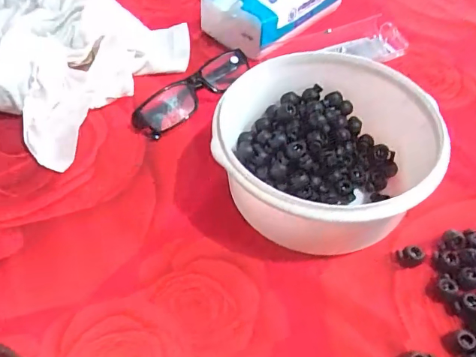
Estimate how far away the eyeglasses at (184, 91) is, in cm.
42.5
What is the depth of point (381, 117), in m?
0.30
